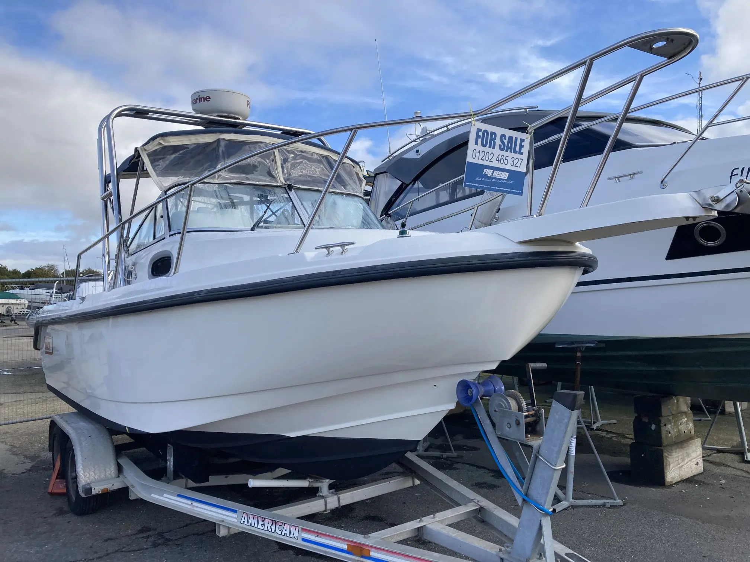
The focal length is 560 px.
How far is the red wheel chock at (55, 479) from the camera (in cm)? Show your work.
Edge pixels: (59, 455), (59, 495)
Physical size ≈ 28.9 cm
Size in the image = 495 - 455 = 40 px
Depth = focal length · physical size / size in the image = 560 · 28.9 / 40 = 404.6 cm
